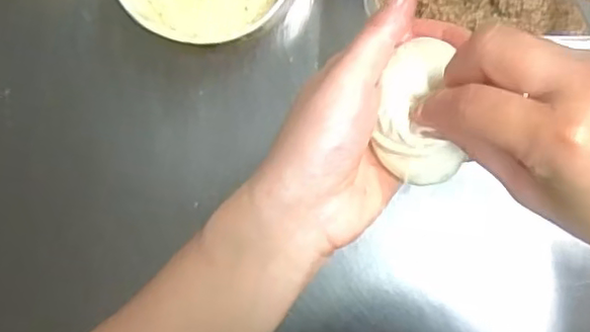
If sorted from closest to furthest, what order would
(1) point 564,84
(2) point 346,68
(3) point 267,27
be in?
(1) point 564,84 < (2) point 346,68 < (3) point 267,27

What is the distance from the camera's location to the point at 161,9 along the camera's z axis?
48.4 centimetres

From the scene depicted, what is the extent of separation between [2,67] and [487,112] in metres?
0.43

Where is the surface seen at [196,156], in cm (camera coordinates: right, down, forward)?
(-7.5, -0.8, 51.1)

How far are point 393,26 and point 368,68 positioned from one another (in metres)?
0.02

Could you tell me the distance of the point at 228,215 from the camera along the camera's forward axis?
0.965 ft

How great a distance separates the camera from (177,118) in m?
0.51

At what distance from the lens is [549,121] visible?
0.21m

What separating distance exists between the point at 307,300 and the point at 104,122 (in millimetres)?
212

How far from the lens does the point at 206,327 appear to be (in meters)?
0.30

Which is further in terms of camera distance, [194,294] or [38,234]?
[38,234]

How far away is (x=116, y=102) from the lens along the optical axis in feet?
1.71

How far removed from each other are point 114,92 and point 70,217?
0.345 feet

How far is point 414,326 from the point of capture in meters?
0.49

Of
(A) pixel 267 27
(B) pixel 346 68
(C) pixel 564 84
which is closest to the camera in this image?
(C) pixel 564 84

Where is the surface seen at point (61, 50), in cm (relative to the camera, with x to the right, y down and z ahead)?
(-17.9, -9.1, 52.3)

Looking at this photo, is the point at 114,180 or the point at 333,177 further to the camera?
the point at 114,180

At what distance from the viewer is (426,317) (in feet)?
1.62

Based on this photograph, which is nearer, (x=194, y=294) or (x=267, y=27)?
(x=194, y=294)

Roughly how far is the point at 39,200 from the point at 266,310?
0.30 m

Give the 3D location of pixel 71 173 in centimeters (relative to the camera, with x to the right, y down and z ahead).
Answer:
(-17.5, 0.5, 53.7)

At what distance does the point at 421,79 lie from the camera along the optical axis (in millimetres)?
283

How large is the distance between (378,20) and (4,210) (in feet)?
1.25
